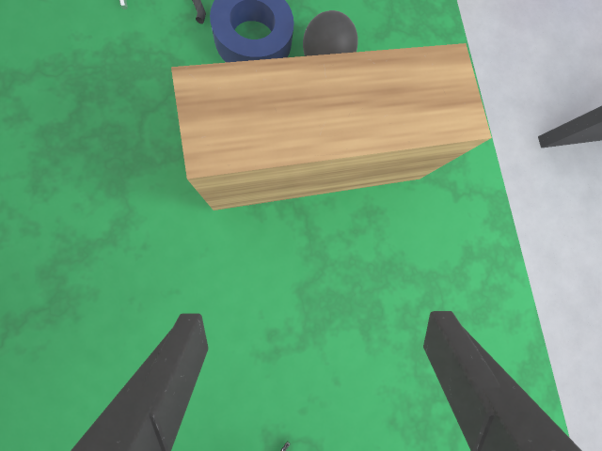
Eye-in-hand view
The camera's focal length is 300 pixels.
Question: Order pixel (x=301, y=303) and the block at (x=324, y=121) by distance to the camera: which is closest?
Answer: block at (x=324, y=121)

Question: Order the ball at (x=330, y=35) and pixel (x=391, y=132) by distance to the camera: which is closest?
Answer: pixel (x=391, y=132)

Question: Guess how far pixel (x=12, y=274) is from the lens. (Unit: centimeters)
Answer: 18.8

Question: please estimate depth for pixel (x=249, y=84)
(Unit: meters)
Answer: 0.147

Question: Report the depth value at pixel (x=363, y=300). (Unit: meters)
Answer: 0.214

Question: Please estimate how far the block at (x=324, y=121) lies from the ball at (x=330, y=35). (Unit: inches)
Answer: 3.5

